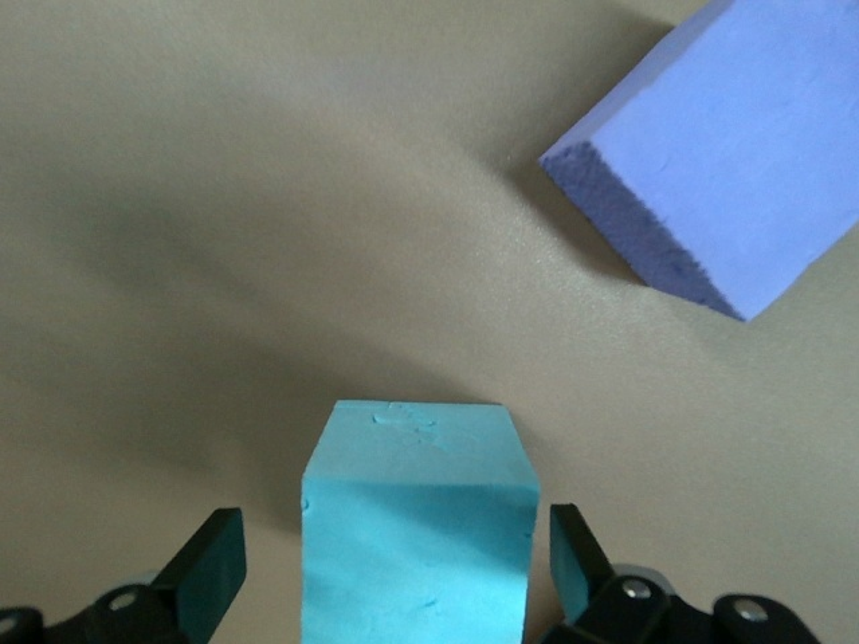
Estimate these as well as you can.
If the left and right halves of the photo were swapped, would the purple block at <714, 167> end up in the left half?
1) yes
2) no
1) yes
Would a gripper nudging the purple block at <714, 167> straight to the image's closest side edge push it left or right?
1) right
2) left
1) right
